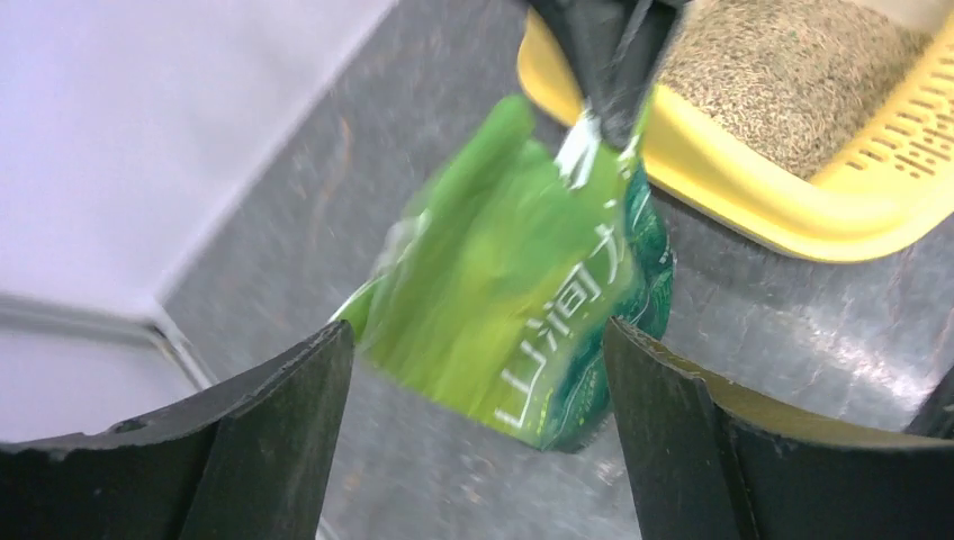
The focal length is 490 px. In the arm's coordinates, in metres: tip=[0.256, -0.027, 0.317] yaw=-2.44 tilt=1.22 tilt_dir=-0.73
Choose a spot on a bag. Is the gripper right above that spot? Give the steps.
Bag: pixel (528, 253)
Where the gripper would land: (578, 379)
Gap right in the image ≈ -0.003 m
Gap up in the image ≈ 0.050 m
Image right, in the arm's axes = (cos(yaw), sin(yaw)) = (cos(-2.44), sin(-2.44)) = (-0.764, -0.645)
Image up, in the arm's axes = (-sin(yaw), cos(yaw)) = (0.645, -0.764)
Move = gap right * image right + gap up * image up = -0.003 * (-0.764, -0.645) + 0.050 * (0.645, -0.764) = (0.035, -0.036) m
New position = tip + move = (0.256, -0.027) + (0.035, -0.036) = (0.291, -0.063) m
Distance to move = sqrt(0.035^2 + (-0.036)^2) = 0.050 m
Lined up (within 0.02 m)? 0.050 >= 0.02, so no
